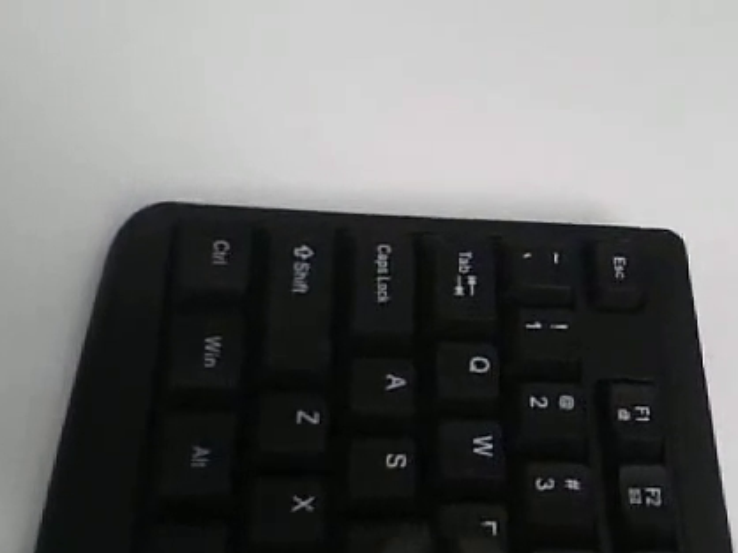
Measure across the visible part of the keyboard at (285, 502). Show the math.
Real size ≈ 14.5 cm
Edge pixels: (41, 531), (714, 453)
Size in the image = √((714 − 41)² + (531 − 453)²) = 678 px
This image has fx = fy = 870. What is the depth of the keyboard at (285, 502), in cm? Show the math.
Distance = focal length × real size ÷ size in the image = 870 × 14.5 ÷ 678 = 18.6 cm
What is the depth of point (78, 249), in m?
0.214
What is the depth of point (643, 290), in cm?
21.1
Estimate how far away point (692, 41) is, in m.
0.274
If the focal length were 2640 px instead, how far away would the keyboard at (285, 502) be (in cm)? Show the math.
Distance = focal length × real size ÷ size in the image = 2640 × 14.5 ÷ 678 = 56.5 cm
